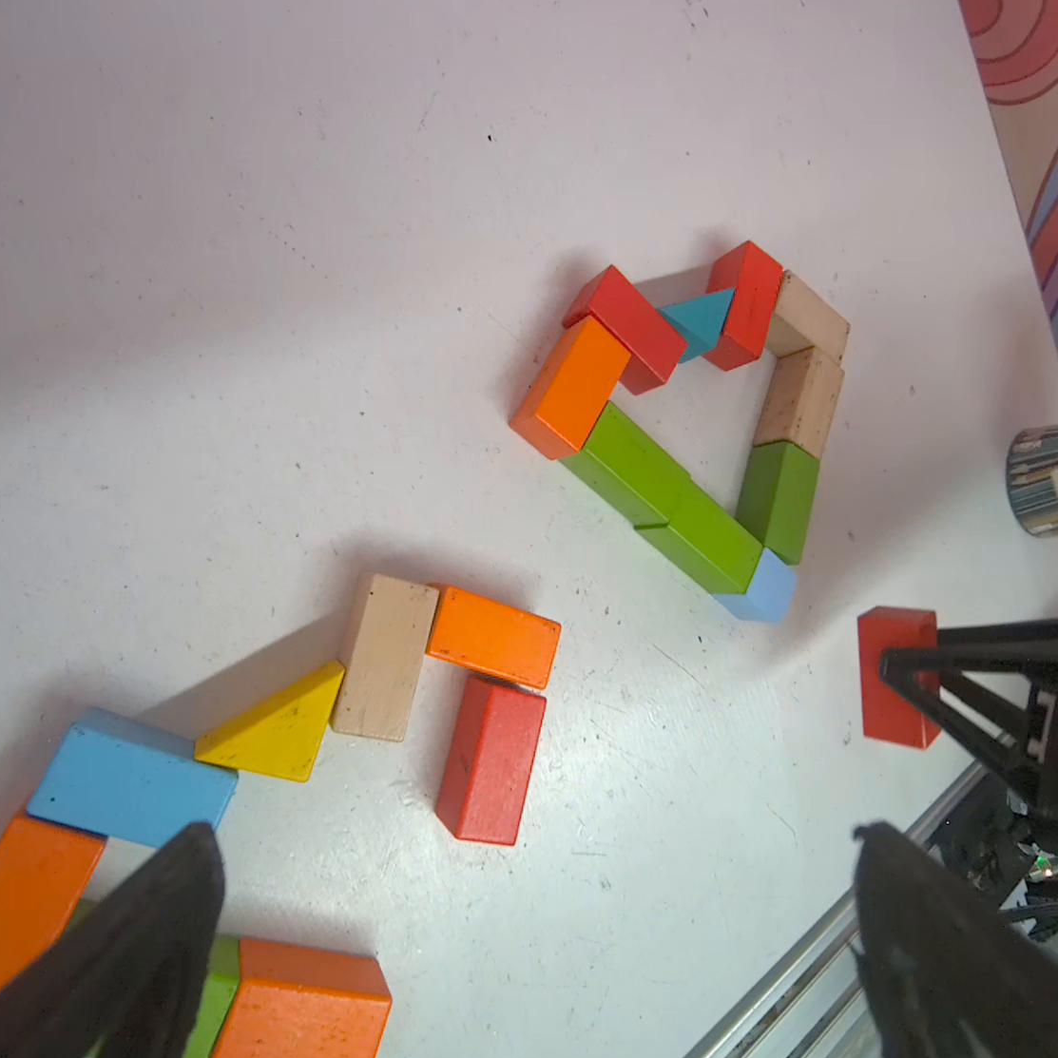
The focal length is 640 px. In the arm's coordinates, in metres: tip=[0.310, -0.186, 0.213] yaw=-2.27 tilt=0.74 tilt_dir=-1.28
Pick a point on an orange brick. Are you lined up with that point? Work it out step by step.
Orange brick: at (490, 639)
Where the gripper would land if it went straight down: (330, 691)
Error right in the picture ≈ 0.067 m
Error up in the picture ≈ 0.016 m
Picture right, in the arm's axes = (cos(yaw), sin(yaw)) = (cos(-2.27), sin(-2.27)) = (-0.644, -0.765)
Picture up, in the arm's axes = (-sin(yaw), cos(yaw)) = (0.765, -0.644)
Move = error right × picture right + error up × picture up = 0.067 × (-0.644, -0.765) + 0.016 × (0.765, -0.644) = (-0.031, -0.062) m
Target = tip + move = (0.310, -0.186) + (-0.031, -0.062) = (0.279, -0.248) m
Distance to move = √((-0.031)² + (-0.062)²) = 0.069 m
Lined up (within 0.02 m)? 0.069 ≥ 0.02, so no
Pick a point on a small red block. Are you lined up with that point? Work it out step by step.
Small red block: at (744, 271)
Where the gripper would land if it went straight down: (330, 691)
Error right in the picture ≈ 0.221 m
Error up in the picture ≈ 0.204 m
Picture right, in the arm's axes = (cos(yaw), sin(yaw)) = (cos(-2.27), sin(-2.27)) = (-0.644, -0.765)
Picture up, in the arm's axes = (-sin(yaw), cos(yaw)) = (0.765, -0.644)
Move = error right × picture right + error up × picture up = 0.221 × (-0.644, -0.765) + 0.204 × (0.765, -0.644) = (0.014, -0.300) m
Target = tip + move = (0.310, -0.186) + (0.014, -0.300) = (0.324, -0.486) m
Distance to move = √(0.014² + (-0.300)²) = 0.300 m
Lined up (within 0.02 m)? 0.300 ≥ 0.02, so no
